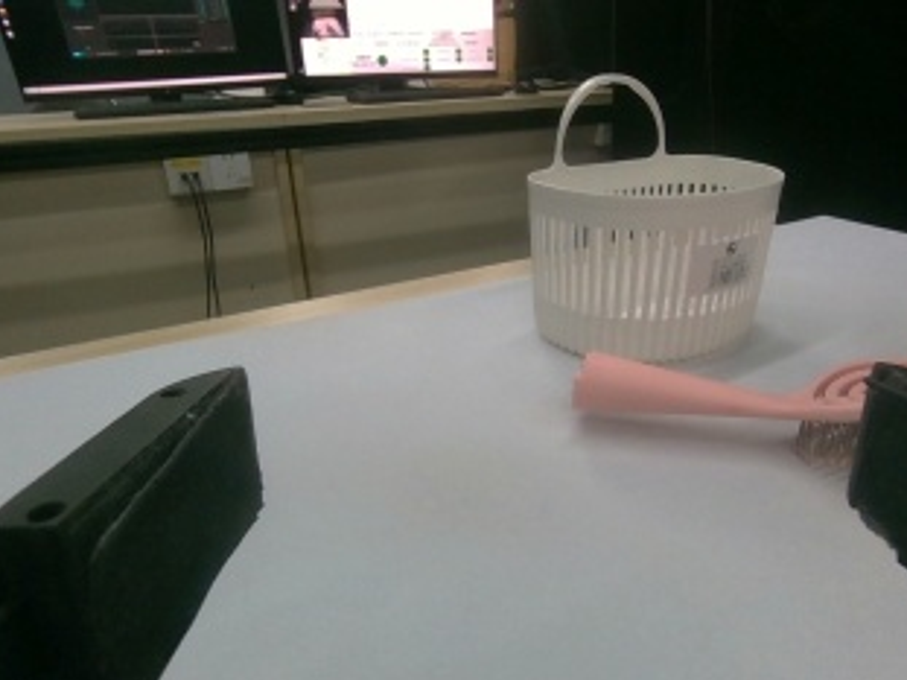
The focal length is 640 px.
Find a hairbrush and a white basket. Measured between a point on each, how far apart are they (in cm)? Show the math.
Hairbrush: pixel (625, 386), depth ≈ 30.2 cm
White basket: pixel (651, 226), depth ≈ 33.0 cm
Difference in the image plane ≈ 8.4 cm
Depth difference = 33.0 - 30.2 = 2.8 cm
Distance = √(difference in the image plane² + depth difference²) = √(8.4² + 2.8²) = 8.9 cm
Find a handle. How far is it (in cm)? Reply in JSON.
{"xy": [610, 80], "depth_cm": 40.2}
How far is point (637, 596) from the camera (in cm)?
21.7
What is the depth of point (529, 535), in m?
0.245
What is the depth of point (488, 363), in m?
0.381
